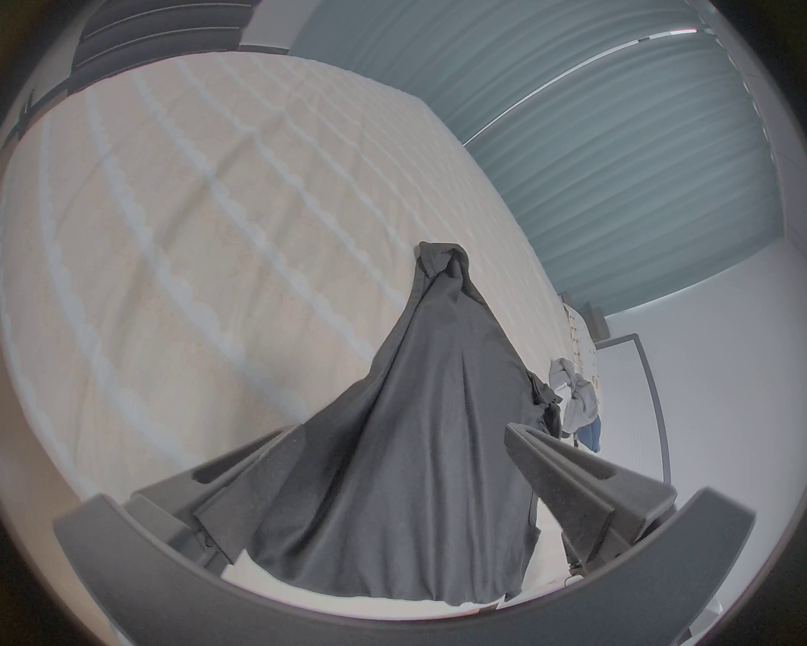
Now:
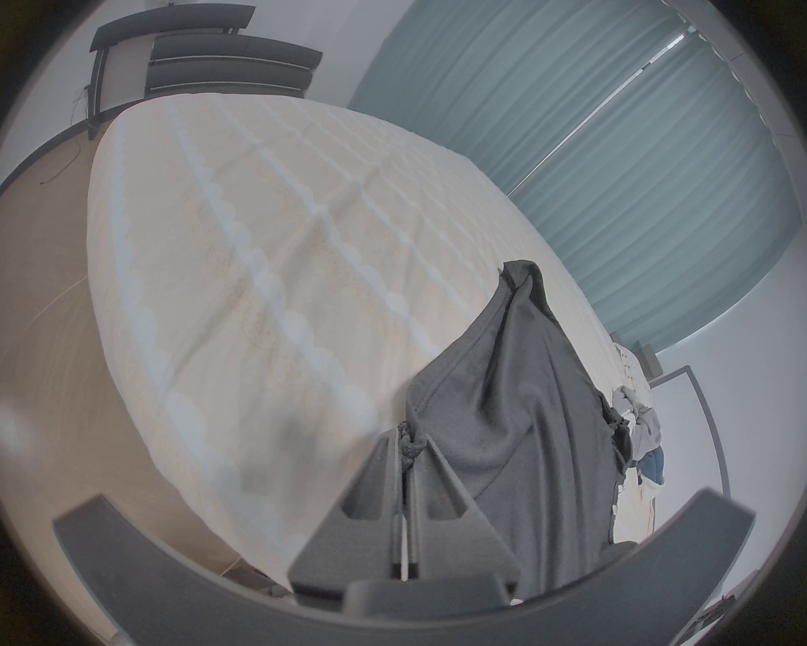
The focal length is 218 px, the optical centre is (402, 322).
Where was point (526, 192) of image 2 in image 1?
[485, 140]
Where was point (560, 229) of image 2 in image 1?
[519, 183]
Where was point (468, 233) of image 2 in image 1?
[377, 204]
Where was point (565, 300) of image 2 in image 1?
[507, 269]
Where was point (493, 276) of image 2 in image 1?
[400, 262]
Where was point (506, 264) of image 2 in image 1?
[422, 247]
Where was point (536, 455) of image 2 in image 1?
[417, 480]
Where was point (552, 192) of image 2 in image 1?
[515, 144]
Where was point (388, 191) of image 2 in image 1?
[259, 167]
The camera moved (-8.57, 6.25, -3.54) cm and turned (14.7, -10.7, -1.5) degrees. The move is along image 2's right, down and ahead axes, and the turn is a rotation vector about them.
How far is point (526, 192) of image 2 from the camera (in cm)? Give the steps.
Match in image 1: (485, 140)
Lens distortion: too large to triangulate
Depth ≈ 120.3 cm
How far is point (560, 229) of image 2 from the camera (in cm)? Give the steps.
Match in image 1: (519, 183)
Lens distortion: too large to triangulate
Depth ≈ 119.5 cm
